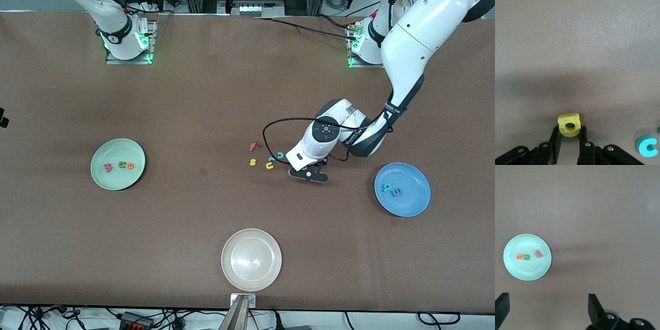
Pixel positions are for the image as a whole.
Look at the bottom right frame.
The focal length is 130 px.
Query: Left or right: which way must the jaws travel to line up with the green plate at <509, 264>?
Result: Left
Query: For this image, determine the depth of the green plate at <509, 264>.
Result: Roughly 566 millimeters
